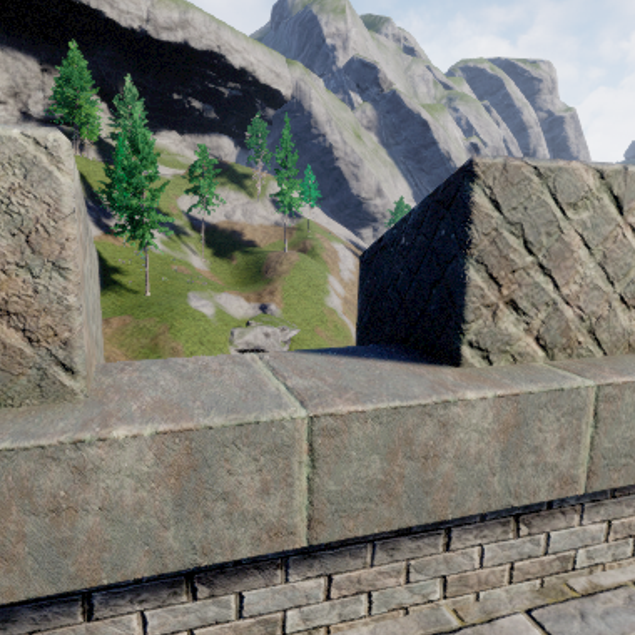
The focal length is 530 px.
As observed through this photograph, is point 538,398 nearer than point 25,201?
No

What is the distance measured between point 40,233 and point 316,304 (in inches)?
2320

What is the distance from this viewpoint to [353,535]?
2097mm

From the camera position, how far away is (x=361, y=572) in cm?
228

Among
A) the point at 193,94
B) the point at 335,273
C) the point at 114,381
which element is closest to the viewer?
the point at 114,381

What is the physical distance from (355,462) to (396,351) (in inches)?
37.2

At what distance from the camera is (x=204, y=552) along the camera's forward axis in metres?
1.90

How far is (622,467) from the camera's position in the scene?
252 cm

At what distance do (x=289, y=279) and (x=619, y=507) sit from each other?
196 ft

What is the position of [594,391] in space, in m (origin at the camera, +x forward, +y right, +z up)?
(2.38, 1.23, -0.33)

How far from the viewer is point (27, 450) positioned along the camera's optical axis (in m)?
1.65

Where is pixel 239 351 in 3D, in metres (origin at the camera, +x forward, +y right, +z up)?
(47.59, -6.92, -3.07)

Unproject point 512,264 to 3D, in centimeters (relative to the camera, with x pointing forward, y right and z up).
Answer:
(255, 93, 25)

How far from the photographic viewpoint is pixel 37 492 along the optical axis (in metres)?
1.68

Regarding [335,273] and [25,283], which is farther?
[335,273]

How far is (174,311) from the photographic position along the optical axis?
155 feet

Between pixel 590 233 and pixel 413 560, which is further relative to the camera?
pixel 590 233

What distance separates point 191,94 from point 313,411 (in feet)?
277

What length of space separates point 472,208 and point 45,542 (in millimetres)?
2121

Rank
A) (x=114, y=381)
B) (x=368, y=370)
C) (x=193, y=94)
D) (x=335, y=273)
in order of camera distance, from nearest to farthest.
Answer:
(x=114, y=381), (x=368, y=370), (x=335, y=273), (x=193, y=94)

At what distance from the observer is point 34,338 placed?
1927 millimetres

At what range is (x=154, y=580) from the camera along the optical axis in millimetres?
2002

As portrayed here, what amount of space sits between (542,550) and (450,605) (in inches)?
20.7
